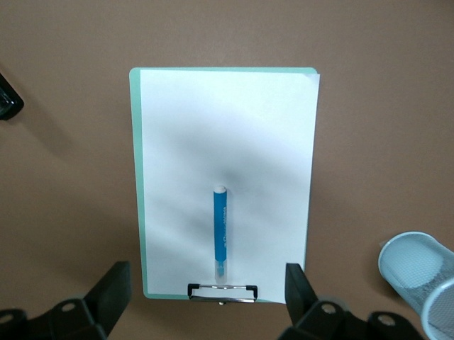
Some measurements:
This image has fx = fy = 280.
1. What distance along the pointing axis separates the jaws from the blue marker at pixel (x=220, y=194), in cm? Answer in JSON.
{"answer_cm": 17.5}
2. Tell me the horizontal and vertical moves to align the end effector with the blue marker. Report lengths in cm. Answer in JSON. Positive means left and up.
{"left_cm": -0.2, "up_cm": 1.1}
